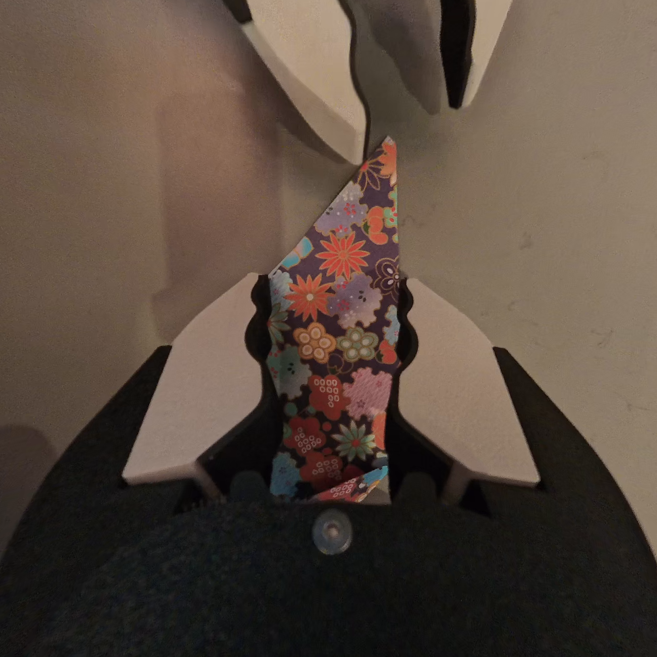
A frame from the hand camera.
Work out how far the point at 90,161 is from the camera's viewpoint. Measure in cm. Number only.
13.6
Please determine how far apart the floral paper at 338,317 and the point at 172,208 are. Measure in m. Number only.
0.086
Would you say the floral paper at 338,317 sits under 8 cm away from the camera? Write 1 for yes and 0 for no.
0
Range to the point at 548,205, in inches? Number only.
5.4
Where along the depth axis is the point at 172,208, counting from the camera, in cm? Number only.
13.9
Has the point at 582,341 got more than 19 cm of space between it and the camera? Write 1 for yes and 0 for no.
0
